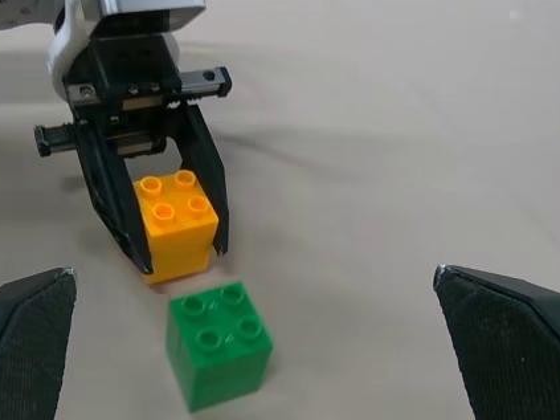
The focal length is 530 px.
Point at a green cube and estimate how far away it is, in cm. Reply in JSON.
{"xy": [217, 339], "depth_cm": 19.1}
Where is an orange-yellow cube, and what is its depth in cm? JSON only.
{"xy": [179, 216], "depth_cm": 22.7}
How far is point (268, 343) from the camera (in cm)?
19.4
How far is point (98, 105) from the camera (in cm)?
23.0
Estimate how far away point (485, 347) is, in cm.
8.6
